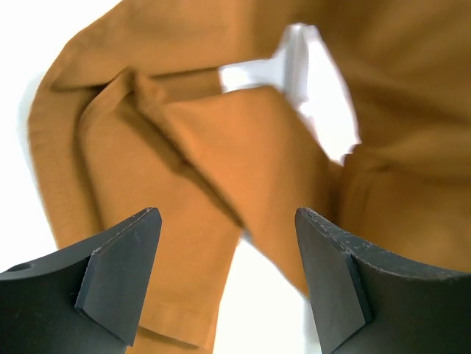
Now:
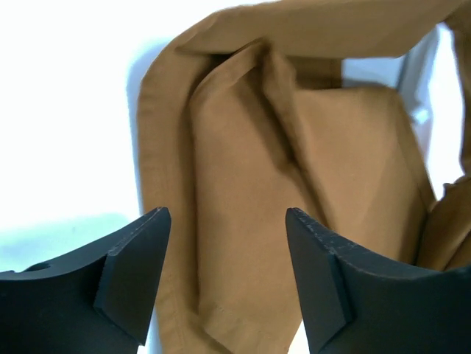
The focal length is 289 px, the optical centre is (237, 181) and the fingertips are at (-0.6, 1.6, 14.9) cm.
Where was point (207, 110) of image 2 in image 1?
[93, 135]
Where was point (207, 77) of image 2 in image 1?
[88, 108]
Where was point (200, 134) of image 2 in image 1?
[90, 156]
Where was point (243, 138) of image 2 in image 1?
[133, 152]
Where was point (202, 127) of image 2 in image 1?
[91, 150]
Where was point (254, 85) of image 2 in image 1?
[133, 106]
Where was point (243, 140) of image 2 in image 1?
[134, 154]
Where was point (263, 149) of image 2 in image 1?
[155, 158]
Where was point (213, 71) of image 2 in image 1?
[92, 101]
